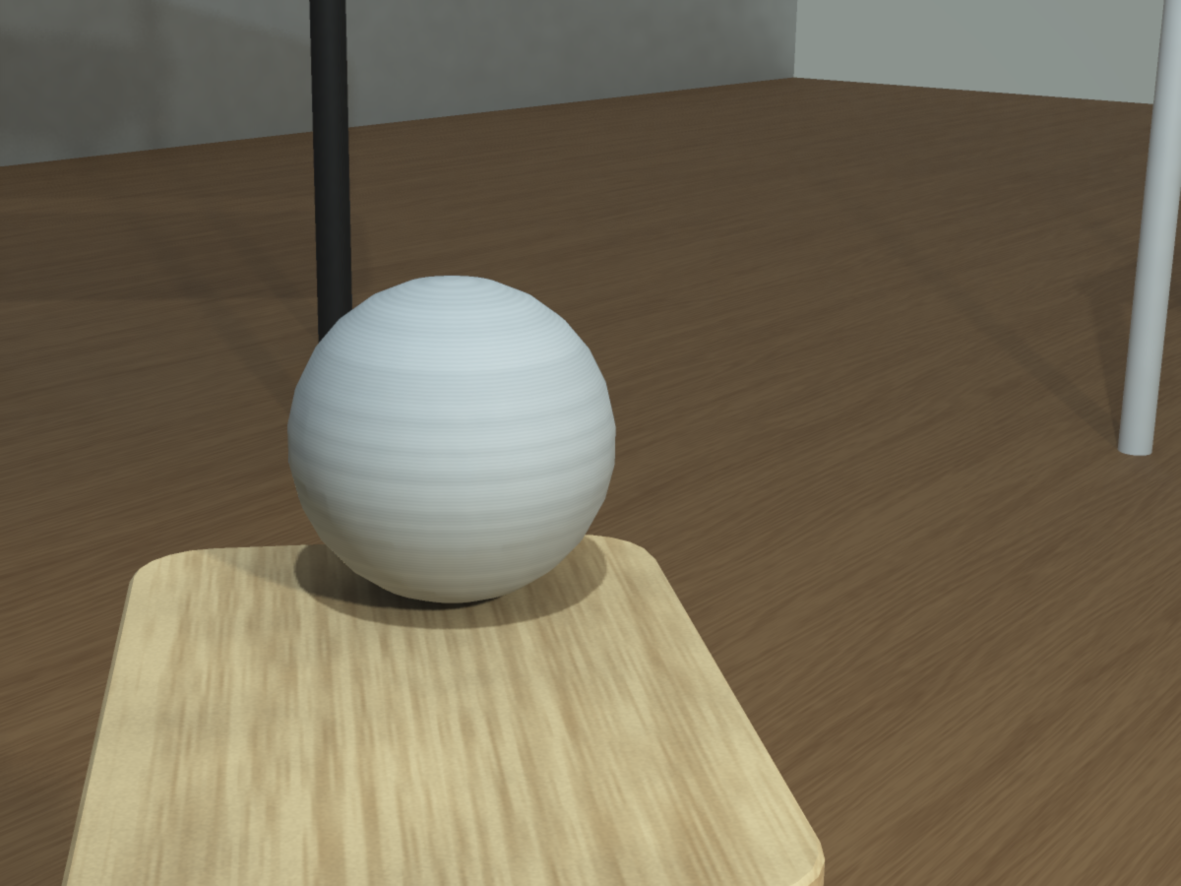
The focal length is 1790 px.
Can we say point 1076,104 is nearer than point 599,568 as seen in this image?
No

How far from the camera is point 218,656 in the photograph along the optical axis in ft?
1.123

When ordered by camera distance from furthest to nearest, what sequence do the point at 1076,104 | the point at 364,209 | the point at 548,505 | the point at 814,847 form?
1. the point at 1076,104
2. the point at 364,209
3. the point at 548,505
4. the point at 814,847

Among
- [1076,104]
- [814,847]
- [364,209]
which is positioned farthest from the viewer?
[1076,104]

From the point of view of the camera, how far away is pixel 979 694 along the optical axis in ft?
3.402

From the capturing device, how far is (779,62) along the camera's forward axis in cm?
507.5

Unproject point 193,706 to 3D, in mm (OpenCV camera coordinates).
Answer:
(-71, 47, 320)

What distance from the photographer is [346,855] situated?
270mm

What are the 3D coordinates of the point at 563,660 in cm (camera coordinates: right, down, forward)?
(-0.5, 4.2, 34.3)

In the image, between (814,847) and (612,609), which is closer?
(814,847)

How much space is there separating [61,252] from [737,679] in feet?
5.052

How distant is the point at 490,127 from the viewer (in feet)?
12.441

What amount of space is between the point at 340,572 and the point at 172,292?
5.810 feet

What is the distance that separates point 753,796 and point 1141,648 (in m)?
0.878

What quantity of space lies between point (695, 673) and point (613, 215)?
238.9 cm

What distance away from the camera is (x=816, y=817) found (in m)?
0.891

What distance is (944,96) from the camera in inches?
182.60

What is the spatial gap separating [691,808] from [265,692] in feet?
0.283

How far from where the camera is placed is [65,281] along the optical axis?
2148 millimetres

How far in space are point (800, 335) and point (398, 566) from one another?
5.295 ft

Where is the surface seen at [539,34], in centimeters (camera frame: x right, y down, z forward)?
(-11.9, -95.5, 419.8)

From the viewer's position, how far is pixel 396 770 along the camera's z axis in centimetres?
29.8
